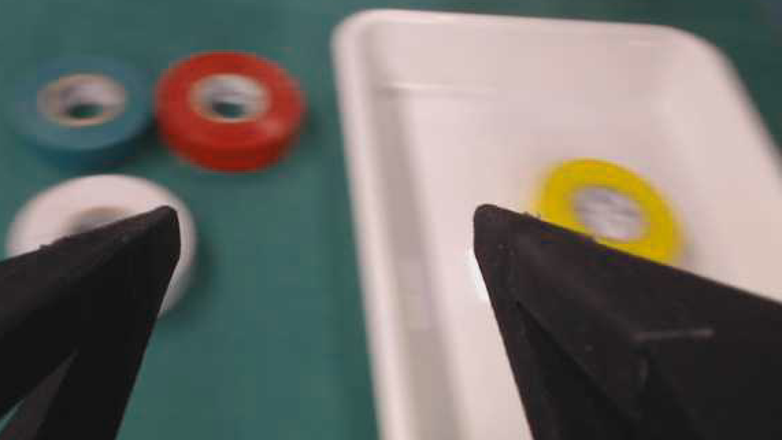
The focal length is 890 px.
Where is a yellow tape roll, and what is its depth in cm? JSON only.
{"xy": [592, 198], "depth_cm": 45.0}
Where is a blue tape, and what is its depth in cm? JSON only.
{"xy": [84, 108], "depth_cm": 46.1}
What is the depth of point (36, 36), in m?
0.495
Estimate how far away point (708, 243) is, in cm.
46.4
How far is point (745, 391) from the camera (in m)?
0.079
